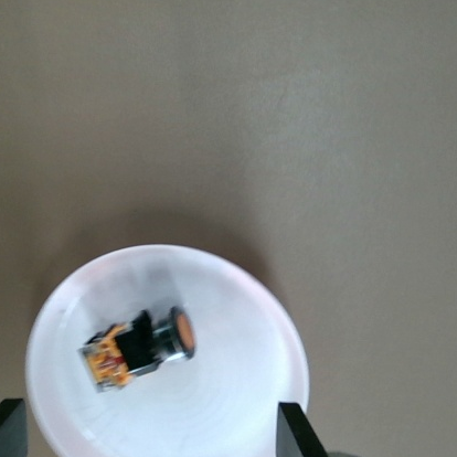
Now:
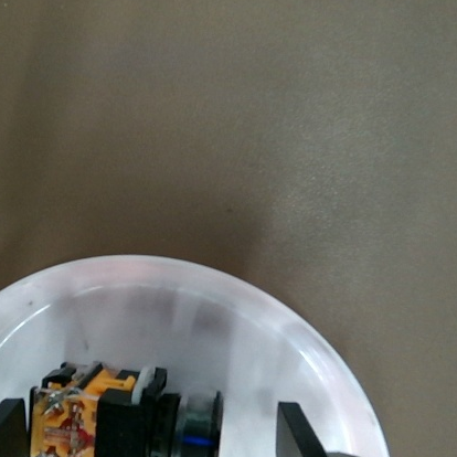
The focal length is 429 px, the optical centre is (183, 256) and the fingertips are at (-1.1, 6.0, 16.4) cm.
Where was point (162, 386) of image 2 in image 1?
[145, 317]
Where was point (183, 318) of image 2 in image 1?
[142, 278]
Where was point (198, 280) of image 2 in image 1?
[137, 256]
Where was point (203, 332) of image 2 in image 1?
[156, 281]
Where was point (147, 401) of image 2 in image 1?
[137, 326]
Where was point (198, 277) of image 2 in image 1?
[136, 254]
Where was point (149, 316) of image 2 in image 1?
[125, 286]
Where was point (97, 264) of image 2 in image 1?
[81, 273]
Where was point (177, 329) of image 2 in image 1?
[142, 286]
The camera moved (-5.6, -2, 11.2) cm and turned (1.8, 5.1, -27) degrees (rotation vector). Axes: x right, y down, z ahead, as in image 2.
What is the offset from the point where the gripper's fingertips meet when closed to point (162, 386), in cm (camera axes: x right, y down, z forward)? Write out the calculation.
Same point in image 1: (145, 317)
Lens distortion: small
Corrected for the turn = (145, 317) rotated by (-1.8, -5.1, 27) degrees = (80, 298)
Disparity in y = 298 − 386 = -88 px
Pixels from centre = 298 − 256 = 42 px
Depth = (focal length × move down − pixels from centre × move ahead) ÷ disparity = (429 × (-2) − 42 × 11.2) ÷ (-88) = (-858 − 470.4) ÷ (-88) = -1328.4 ÷ (-88) = 15.1 cm
Right of the camera = (x − centre x) × depth ÷ focal length = (162 − 183) × 15.1 ÷ 429 = -0.7 cm
Down from the camera = (y − centre y) × depth ÷ focal length = (386 − 256) × 15.1 ÷ 429 = 4.6 cm
Offset = (right, down, depth) − fingertips = (-0.7, 4.6, 15.1) − (-1.1, 6.0, 16.4) = (0.4, -1.4, -1.3) cm
Would the fingertips close on that exact spot? maybe
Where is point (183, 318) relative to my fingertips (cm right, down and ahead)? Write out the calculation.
Same point in image 1: (142, 278)
Lens distortion: small
Corrected for the turn = (142, 278) rotated by (-1.8, -5.1, 27) degrees = (96, 261)
Disparity in x = 96 − 183 = -87 px
Pixels from centre = 96 − 183 = -87 px
Depth = (focal length × move right − pixels from centre × move ahead) ÷ disparity = (429 × (-5.6) − (-87) × 11.2) ÷ (-87) = (-2402.4 − (-974.4)) ÷ (-87) = -1428 ÷ (-87) = 16.4 cm
Right of the camera = (x − centre x) × depth ÷ focal length = (183 − 183) × 16.4 ÷ 429 = 0.0 cm
Down from the camera = (y − centre y) × depth ÷ focal length = (318 − 256) × 16.4 ÷ 429 = 2.4 cm
Offset = (right, down, depth) − fingertips = (0.0, 2.4, 16.4) − (-1.1, 6.0, 16.4) = (1.1, -3.6, 0.0) cm
Would the fingertips close on that exact spot? no
